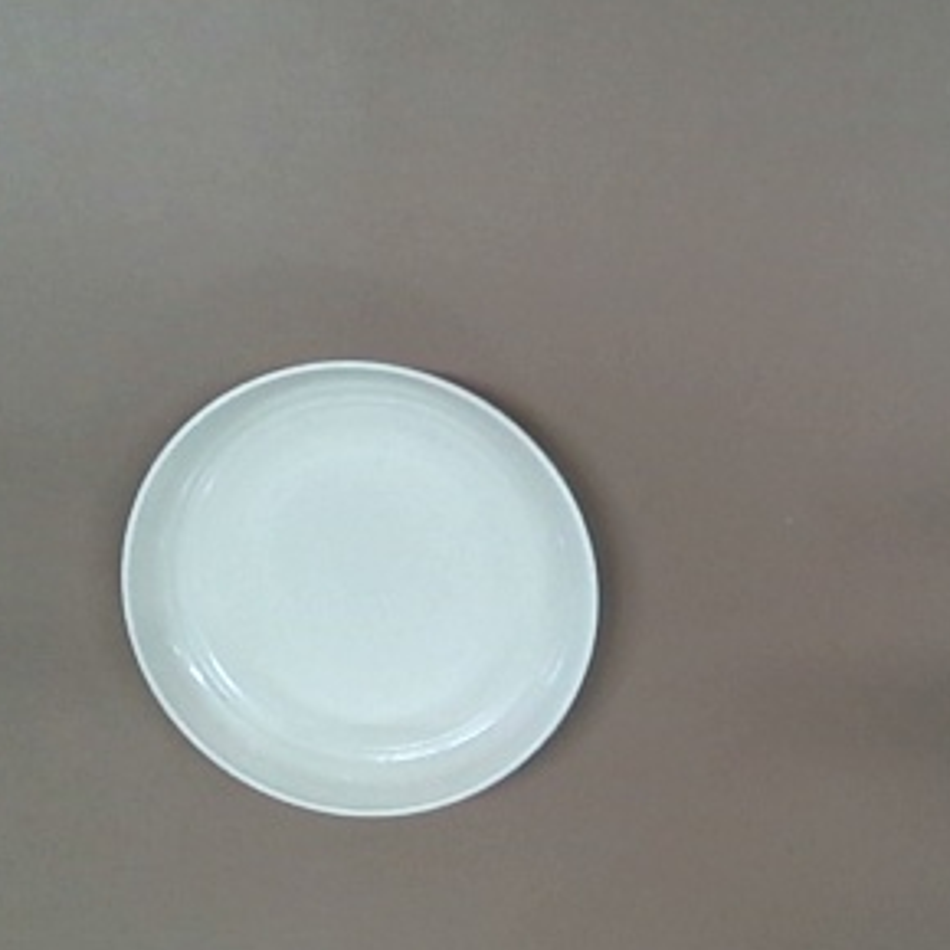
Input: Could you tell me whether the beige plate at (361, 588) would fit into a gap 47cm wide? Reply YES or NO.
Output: YES.
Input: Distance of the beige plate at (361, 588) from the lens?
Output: 55.0cm.
